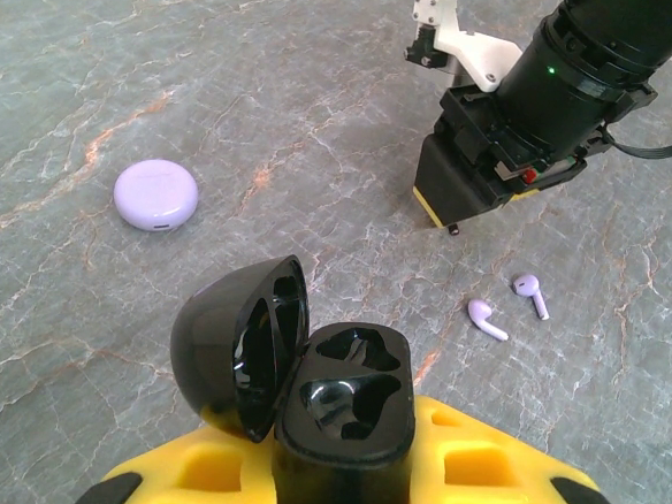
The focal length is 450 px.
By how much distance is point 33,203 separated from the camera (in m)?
0.28

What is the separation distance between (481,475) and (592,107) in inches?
8.41

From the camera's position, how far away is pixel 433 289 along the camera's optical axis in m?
0.30

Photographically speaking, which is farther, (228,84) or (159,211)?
(228,84)

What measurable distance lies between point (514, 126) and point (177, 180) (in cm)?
20.1

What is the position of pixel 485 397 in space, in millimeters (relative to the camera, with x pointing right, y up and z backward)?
(90, -88, -271)

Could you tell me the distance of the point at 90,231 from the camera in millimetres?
273

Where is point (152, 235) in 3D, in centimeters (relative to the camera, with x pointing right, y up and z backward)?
(-11.4, 1.0, -28.1)

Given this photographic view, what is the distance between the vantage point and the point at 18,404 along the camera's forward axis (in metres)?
0.22

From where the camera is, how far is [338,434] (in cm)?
7.2

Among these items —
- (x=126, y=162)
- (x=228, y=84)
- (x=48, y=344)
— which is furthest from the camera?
(x=228, y=84)

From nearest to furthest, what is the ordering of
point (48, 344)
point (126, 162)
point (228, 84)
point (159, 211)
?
point (48, 344) → point (159, 211) → point (126, 162) → point (228, 84)

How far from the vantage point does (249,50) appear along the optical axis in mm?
395

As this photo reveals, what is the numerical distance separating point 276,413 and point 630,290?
359mm

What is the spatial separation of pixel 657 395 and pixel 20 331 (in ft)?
1.28

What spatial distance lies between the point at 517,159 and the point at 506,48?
87 millimetres

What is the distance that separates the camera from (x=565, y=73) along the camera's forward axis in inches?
8.52

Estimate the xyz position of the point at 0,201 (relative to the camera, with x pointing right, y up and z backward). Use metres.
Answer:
(-0.202, 0.030, -0.271)

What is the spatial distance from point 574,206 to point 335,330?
0.35 m

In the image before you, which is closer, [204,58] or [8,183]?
[8,183]

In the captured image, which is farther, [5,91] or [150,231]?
[5,91]

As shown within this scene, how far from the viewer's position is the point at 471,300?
29.9 cm

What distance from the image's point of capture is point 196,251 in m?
0.28
